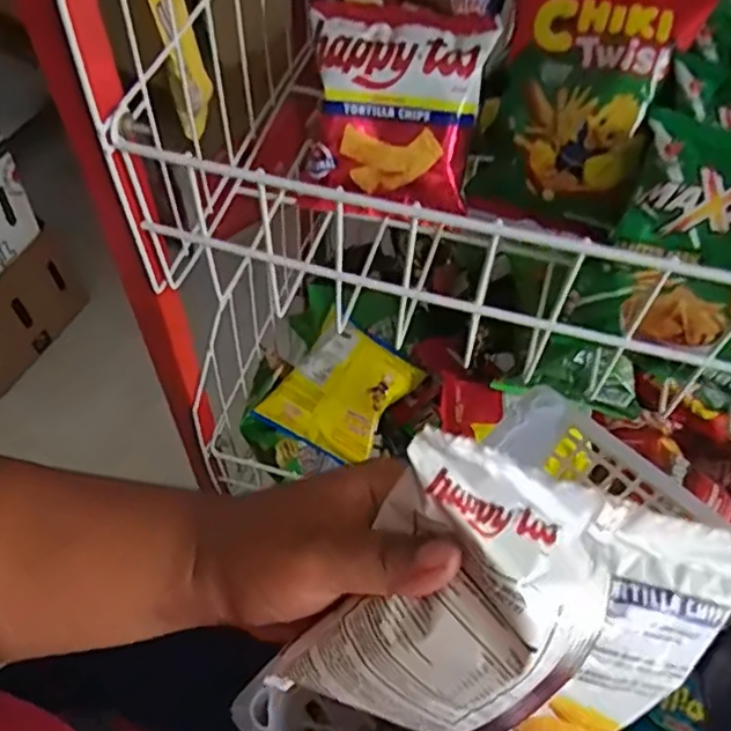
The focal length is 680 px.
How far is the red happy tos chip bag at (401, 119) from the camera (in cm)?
46.6
